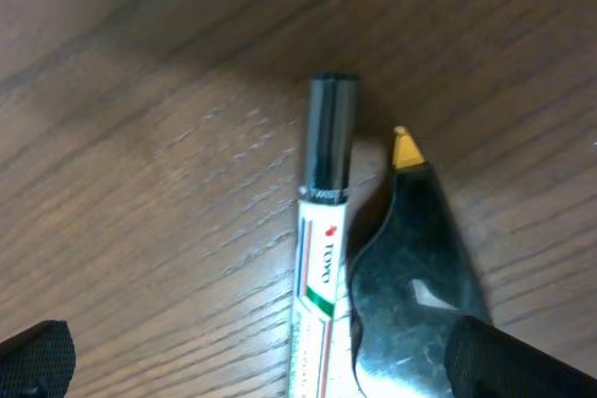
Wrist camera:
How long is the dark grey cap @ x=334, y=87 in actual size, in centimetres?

3.7 centimetres

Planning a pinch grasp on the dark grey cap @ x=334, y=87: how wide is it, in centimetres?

1.3 centimetres

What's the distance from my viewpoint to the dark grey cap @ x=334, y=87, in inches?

4.3 inches

